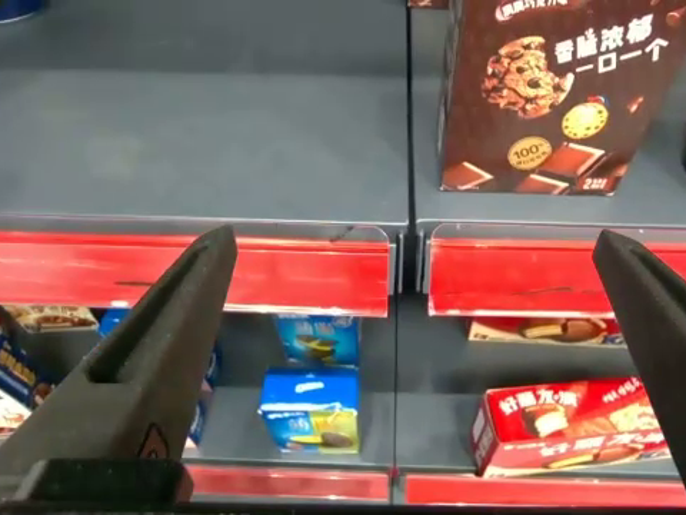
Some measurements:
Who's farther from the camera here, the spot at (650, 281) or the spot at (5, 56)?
the spot at (5, 56)
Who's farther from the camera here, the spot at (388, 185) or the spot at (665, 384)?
the spot at (388, 185)
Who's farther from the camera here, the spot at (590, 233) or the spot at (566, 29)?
the spot at (590, 233)
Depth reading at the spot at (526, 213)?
9.1 inches from the camera.
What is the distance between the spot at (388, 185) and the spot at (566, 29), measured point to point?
About 4.4 inches, straight-line.
